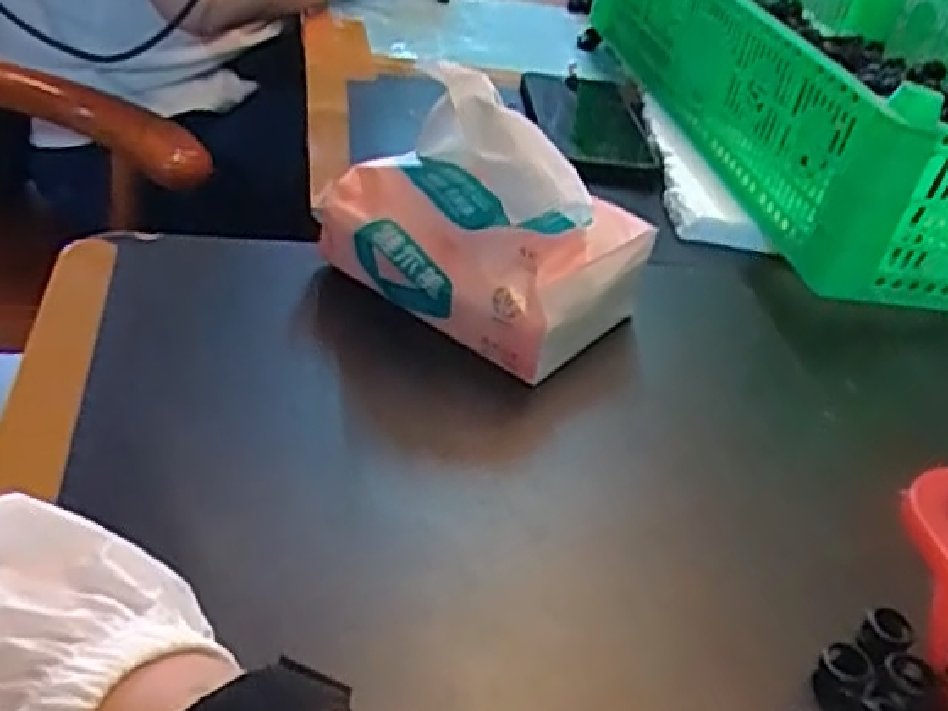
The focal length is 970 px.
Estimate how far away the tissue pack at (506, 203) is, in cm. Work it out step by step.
Opposite edges: (354, 164), (587, 348)
Actual span ≈ 14.3 cm
Span in pixels = √((587 − 354)² + (348 − 164)²) = 297 px
Distance = focal length × actual span ÷ span in pixels = 970 × 14.3 ÷ 297 = 46.7 cm
